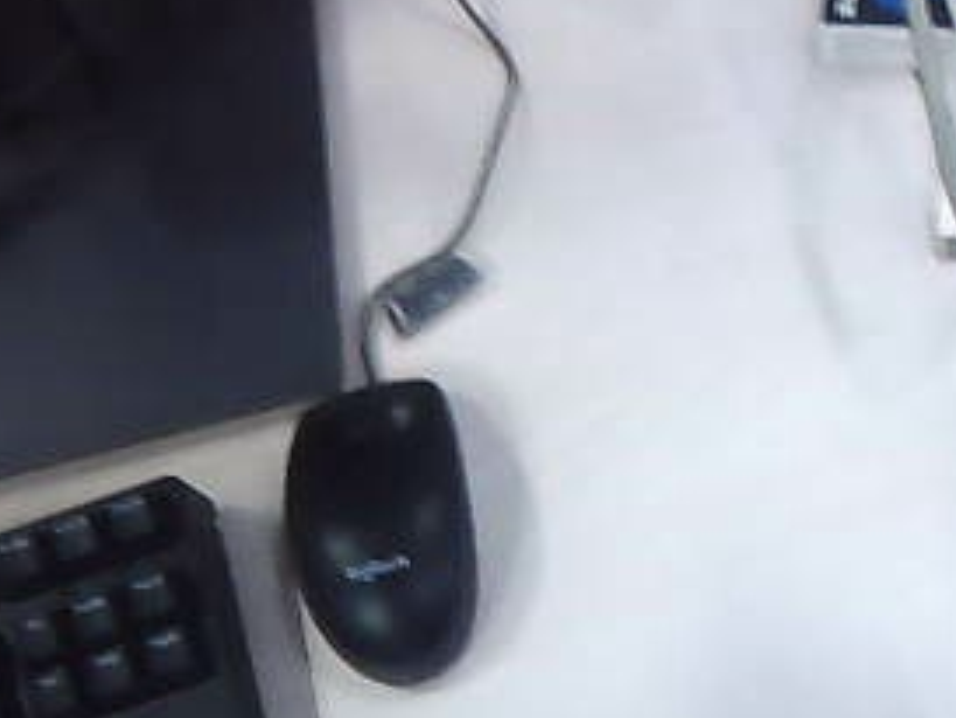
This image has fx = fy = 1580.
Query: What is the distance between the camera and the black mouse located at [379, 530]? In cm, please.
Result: It's 51.2 cm away.
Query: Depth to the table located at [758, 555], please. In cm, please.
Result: The camera is 52.8 cm from the table located at [758, 555].
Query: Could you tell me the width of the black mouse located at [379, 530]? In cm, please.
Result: Looks like 6.0 cm.
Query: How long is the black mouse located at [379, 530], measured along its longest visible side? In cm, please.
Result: 10.4 cm, roughly.
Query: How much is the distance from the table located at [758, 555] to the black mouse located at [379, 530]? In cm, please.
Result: Close to 12.5 cm.
